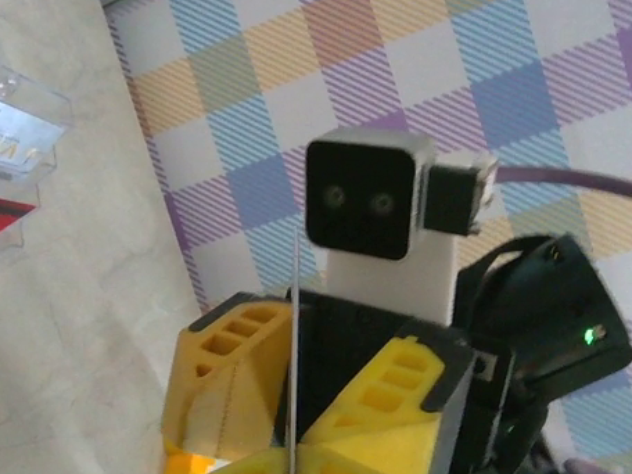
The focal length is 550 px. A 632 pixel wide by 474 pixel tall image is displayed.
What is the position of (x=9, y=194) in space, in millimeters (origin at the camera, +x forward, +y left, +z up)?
(371, 215, 30)

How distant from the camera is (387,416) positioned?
0.435ft

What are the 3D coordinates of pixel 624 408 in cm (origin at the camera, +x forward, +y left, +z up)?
(73.4, -41.3, -23.0)

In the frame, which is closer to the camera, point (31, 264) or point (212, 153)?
point (31, 264)

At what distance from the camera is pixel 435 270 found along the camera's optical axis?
0.199 m

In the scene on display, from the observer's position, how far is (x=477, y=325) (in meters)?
0.254

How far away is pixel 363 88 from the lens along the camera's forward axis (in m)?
0.754

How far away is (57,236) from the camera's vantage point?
495 millimetres

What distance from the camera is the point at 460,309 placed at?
0.853 ft

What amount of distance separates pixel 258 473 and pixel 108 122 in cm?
65.1

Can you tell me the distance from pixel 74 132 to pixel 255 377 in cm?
50.2

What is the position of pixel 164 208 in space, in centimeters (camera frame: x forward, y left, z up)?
(73.3, 20.6, 3.8)

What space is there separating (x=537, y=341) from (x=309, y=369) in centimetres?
11.0

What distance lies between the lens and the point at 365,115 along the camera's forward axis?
0.756 meters

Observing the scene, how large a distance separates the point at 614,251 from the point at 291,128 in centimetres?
45.4

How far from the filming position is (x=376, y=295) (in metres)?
0.209

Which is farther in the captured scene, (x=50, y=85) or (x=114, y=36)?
(x=114, y=36)

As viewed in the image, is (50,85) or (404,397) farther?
(50,85)

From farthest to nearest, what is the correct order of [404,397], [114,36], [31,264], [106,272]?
[114,36], [106,272], [31,264], [404,397]

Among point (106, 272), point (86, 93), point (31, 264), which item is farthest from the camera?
point (86, 93)

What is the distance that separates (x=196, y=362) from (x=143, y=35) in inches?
29.76

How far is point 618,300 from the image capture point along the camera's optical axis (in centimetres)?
71.8

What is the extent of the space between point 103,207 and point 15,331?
0.207 metres
